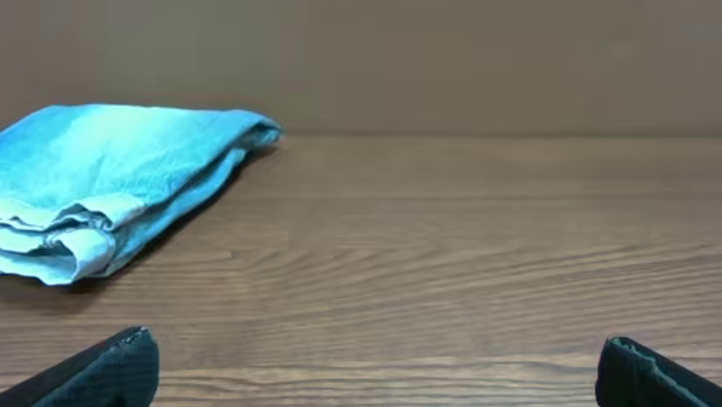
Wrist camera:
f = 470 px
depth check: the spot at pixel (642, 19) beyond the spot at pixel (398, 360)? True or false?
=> True
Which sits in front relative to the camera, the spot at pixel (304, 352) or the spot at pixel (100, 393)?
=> spot at pixel (100, 393)
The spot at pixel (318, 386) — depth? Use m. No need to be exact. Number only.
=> 0.29
